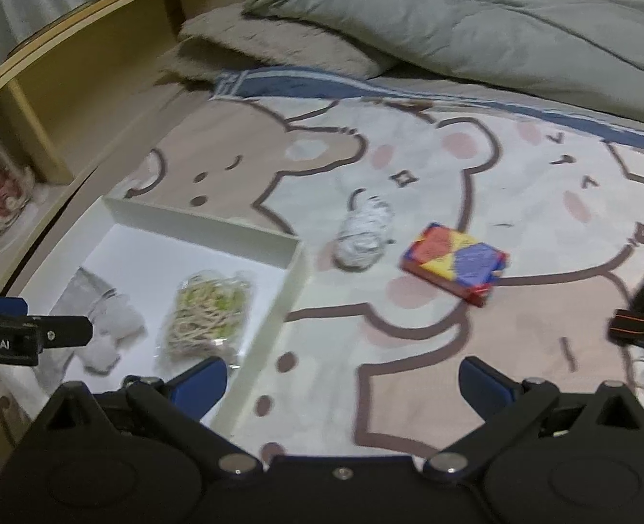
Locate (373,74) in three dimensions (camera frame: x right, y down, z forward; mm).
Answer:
(99, -382, 659)

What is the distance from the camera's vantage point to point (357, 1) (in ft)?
1.787

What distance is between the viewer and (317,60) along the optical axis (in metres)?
0.598

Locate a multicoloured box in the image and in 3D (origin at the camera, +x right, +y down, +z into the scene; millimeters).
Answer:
(454, 264), at (122, 2, 319)

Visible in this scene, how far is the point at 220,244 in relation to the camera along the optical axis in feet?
1.294

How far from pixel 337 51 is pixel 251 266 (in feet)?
1.560

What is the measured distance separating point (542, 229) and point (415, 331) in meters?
0.188

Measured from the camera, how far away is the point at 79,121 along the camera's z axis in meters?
0.730

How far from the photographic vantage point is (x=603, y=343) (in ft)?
0.798

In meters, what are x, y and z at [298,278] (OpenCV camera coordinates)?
(-0.022, 0.016, 0.342)

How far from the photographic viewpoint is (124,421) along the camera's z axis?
0.077 metres

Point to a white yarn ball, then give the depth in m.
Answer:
(365,238), 0.342 m

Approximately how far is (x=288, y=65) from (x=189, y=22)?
28.3 cm

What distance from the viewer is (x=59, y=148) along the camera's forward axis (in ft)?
2.281

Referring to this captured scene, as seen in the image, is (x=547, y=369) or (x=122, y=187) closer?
(x=547, y=369)

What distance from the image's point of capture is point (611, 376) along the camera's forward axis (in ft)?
0.730

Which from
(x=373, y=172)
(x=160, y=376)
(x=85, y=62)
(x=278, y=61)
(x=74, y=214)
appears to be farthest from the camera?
(x=85, y=62)

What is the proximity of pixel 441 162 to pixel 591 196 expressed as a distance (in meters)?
0.200

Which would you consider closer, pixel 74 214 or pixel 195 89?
pixel 74 214
